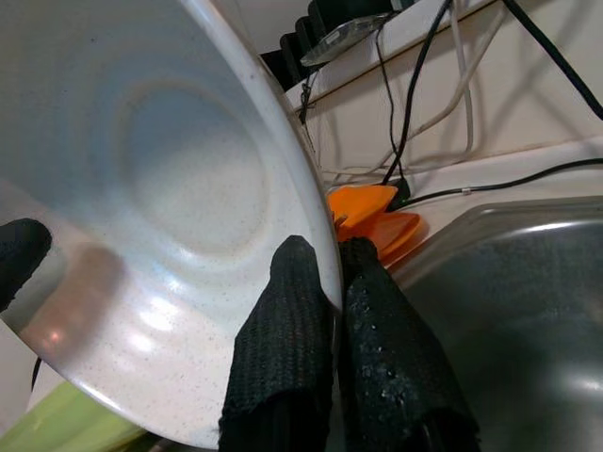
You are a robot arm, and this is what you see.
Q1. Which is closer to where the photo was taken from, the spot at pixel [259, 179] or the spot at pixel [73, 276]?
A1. spot at pixel [259, 179]

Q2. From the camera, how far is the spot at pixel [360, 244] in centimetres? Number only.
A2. 8.4

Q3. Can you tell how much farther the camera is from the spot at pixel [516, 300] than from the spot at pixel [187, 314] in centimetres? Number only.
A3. 17.9

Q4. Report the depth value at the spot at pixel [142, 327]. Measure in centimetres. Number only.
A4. 16.4

